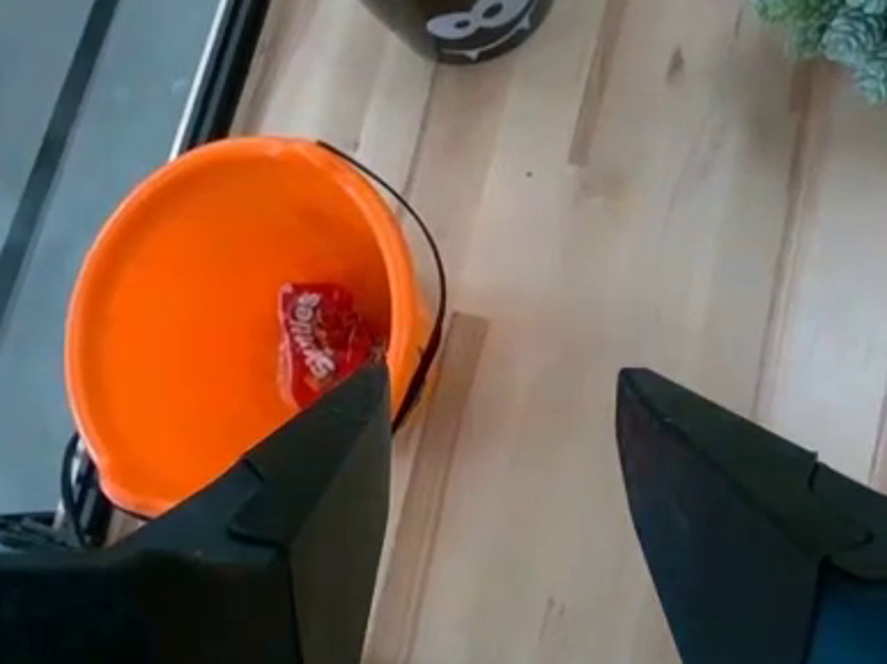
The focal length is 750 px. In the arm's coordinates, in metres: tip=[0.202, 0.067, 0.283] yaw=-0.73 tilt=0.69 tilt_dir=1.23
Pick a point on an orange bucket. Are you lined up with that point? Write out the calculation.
Orange bucket: at (256, 217)
Where the gripper would land if lowered straight down: (633, 457)
Offset right in the image: about -0.170 m
Offset up in the image: about 0.116 m
Image right, in the arm's axes = (cos(yaw), sin(yaw)) = (cos(-0.73), sin(-0.73)) = (0.745, -0.667)
Image up, in the arm's axes = (-sin(yaw), cos(yaw)) = (0.667, 0.745)
Move = offset right * image right + offset up * image up = -0.170 * (0.745, -0.667) + 0.116 * (0.667, 0.745) = (-0.049, 0.200) m
Target = tip + move = (0.202, 0.067) + (-0.049, 0.200) = (0.153, 0.267) m
Length of the move = sqrt((-0.049)^2 + 0.200^2) = 0.206 m
Lined up (within 0.02 m)? 0.206 >= 0.02, so no
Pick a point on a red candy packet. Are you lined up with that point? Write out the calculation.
Red candy packet: at (332, 341)
Where the gripper would land if lowered straight down: (633, 457)
Offset right in the image: about -0.154 m
Offset up in the image: about 0.063 m
Image right, in the arm's axes = (cos(yaw), sin(yaw)) = (cos(-0.73), sin(-0.73)) = (0.745, -0.667)
Image up, in the arm's axes = (-sin(yaw), cos(yaw)) = (0.667, 0.745)
Move = offset right * image right + offset up * image up = -0.154 * (0.745, -0.667) + 0.063 * (0.667, 0.745) = (-0.073, 0.150) m
Target = tip + move = (0.202, 0.067) + (-0.073, 0.150) = (0.129, 0.217) m
Length of the move = sqrt((-0.073)^2 + 0.150^2) = 0.167 m
Lined up (within 0.02 m)? 0.167 >= 0.02, so no
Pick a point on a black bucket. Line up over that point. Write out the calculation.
Black bucket: at (465, 10)
Where the gripper would land if lowered straight down: (633, 457)
Offset right in the image: about -0.063 m
Offset up in the image: about 0.224 m
Image right, in the arm's axes = (cos(yaw), sin(yaw)) = (cos(-0.73), sin(-0.73)) = (0.745, -0.667)
Image up, in the arm's axes = (-sin(yaw), cos(yaw)) = (0.667, 0.745)
Move = offset right * image right + offset up * image up = -0.063 * (0.745, -0.667) + 0.224 * (0.667, 0.745) = (0.102, 0.209) m
Target = tip + move = (0.202, 0.067) + (0.102, 0.209) = (0.304, 0.276) m
Length of the move = sqrt(0.102^2 + 0.209^2) = 0.233 m
Lined up already (within 0.02 m)? 0.233 >= 0.02, so no
